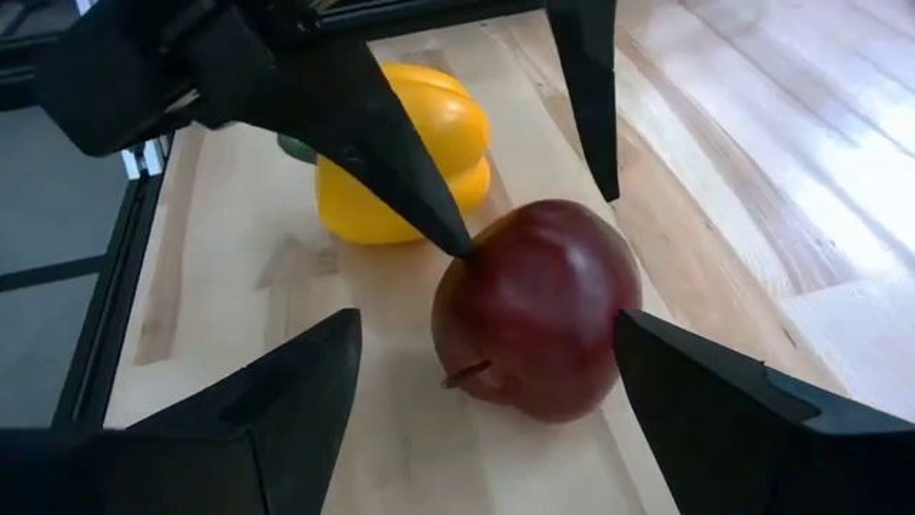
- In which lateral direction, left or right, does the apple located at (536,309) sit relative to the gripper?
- Right
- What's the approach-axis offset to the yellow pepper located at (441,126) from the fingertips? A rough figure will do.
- About 9 cm
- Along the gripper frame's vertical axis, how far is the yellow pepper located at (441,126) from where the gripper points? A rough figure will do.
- 4 cm up
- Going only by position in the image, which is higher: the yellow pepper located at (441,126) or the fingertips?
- The yellow pepper located at (441,126)
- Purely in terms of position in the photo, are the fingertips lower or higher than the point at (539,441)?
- Higher
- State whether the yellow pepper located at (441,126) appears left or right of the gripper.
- Left
